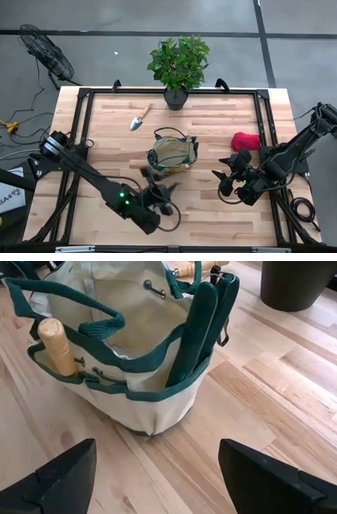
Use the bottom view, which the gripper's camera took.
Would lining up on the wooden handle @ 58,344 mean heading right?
No.
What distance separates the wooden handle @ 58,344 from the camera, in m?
0.190
